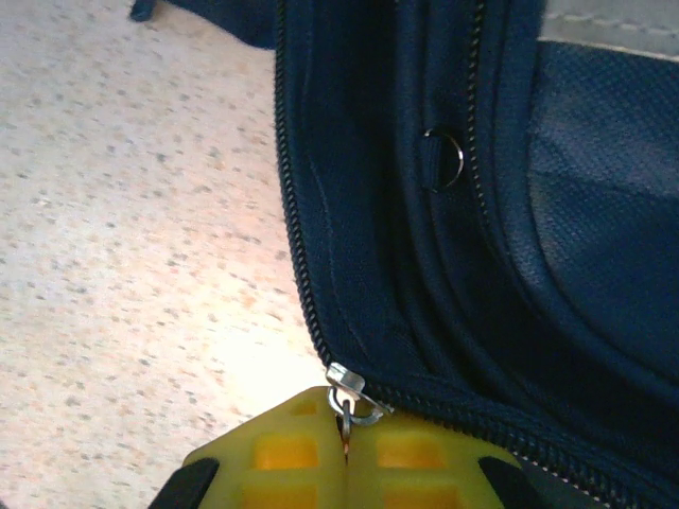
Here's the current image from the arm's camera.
i need the depth for point (x=266, y=345)
(Unit: inches) Just the number. Answer: 6.8
How far does point (x=266, y=345) sit from point (x=445, y=393)? (Unit: inches) Just the number. Answer: 4.1
Roughly how much farther back than point (x=371, y=84) is point (x=308, y=365)? (Unit: inches) Just the number. Answer: 1.1
Need the closer of point (x=445, y=393) and point (x=12, y=332) to the camera. Answer: point (x=445, y=393)
